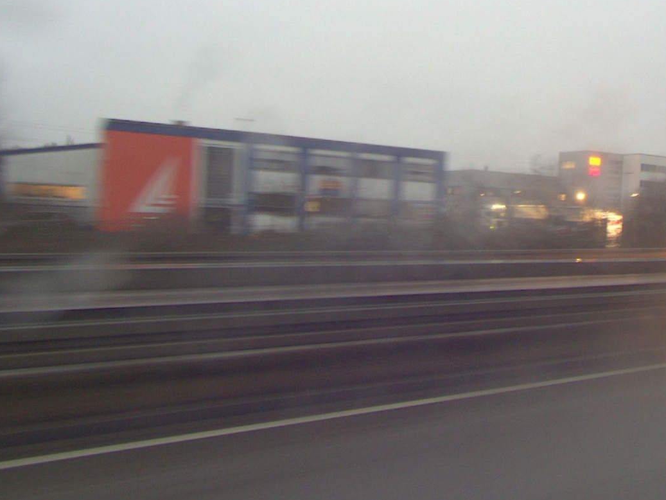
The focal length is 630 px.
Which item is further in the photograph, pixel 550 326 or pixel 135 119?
pixel 135 119

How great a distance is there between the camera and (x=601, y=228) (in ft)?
90.0

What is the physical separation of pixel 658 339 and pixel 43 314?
6.91 metres

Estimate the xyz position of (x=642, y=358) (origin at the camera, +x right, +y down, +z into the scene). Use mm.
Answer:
(3557, 1203, 6984)

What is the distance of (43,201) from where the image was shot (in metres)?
21.4

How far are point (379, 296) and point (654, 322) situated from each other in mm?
4260

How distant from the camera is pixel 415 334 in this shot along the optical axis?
24.2 feet

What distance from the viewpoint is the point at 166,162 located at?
144ft

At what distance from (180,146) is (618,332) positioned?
130 feet

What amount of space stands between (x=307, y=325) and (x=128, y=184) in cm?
3964

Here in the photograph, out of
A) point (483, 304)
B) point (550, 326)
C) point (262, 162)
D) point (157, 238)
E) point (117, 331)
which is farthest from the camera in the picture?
point (262, 162)

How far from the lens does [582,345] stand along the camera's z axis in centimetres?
718

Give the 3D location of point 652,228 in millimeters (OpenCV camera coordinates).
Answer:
(15222, -952, 28659)

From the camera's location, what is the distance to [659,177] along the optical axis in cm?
3011

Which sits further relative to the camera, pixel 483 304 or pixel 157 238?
pixel 157 238

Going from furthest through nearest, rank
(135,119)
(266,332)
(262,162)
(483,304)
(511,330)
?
(262,162)
(135,119)
(511,330)
(483,304)
(266,332)

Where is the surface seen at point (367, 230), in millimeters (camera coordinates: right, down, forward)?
(1227, -648, 21834)

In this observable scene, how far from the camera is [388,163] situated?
4991cm

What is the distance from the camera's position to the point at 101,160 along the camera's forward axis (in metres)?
42.4

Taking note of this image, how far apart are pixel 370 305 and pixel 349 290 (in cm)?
80

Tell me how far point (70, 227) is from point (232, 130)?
85.2 feet

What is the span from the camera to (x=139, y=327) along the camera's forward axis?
5.54 m

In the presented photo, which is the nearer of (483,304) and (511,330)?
(483,304)
